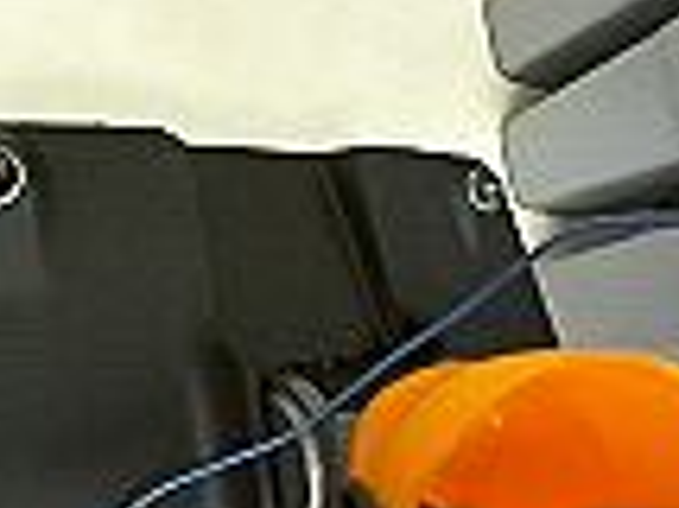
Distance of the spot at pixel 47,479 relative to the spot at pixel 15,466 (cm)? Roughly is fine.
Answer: About 2cm.
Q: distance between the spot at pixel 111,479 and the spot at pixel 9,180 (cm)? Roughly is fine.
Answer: About 23cm.
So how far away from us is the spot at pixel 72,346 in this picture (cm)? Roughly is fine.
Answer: About 40cm.
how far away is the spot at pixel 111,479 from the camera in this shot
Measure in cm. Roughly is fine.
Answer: About 38cm.
